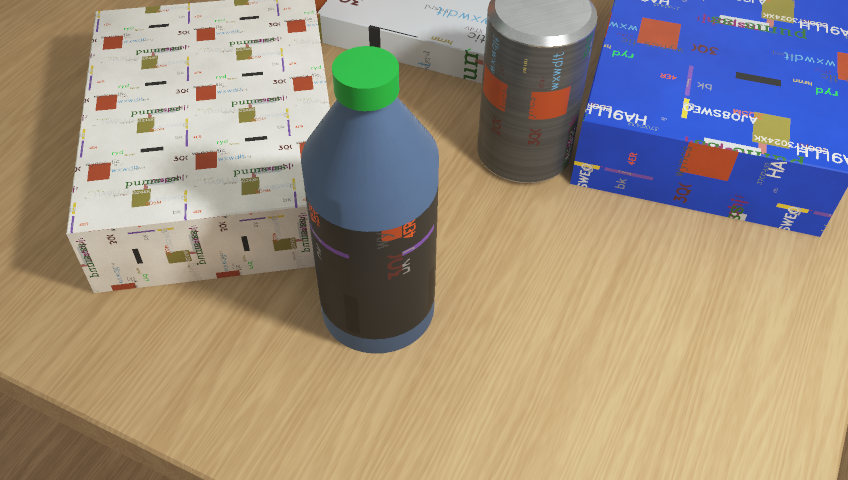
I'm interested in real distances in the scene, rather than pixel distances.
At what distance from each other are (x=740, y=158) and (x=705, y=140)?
24 mm

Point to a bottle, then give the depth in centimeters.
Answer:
[372, 207], 41.2 centimeters

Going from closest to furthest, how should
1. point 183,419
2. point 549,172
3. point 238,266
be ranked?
point 183,419 < point 238,266 < point 549,172

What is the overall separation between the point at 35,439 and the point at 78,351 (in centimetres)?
107.1

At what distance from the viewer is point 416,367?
0.502 metres

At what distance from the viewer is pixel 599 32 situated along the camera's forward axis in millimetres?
708

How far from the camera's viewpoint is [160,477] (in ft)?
4.608

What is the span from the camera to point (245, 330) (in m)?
0.518

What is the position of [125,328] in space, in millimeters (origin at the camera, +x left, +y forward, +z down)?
(177, 518, 53)

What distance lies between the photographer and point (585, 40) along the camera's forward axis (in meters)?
0.514

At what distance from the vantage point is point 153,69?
1.913 feet

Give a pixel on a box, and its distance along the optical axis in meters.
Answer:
(196, 142), 0.538 meters

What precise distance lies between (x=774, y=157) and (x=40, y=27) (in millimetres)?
565

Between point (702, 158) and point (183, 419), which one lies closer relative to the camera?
point (183, 419)

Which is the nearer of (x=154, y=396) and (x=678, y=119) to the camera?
(x=154, y=396)

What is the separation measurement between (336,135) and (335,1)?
314 mm

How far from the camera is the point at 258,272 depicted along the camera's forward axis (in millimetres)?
544

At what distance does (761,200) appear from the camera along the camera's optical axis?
55.9 cm

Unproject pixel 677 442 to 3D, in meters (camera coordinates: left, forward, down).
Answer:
(-0.137, 0.473, 0.110)
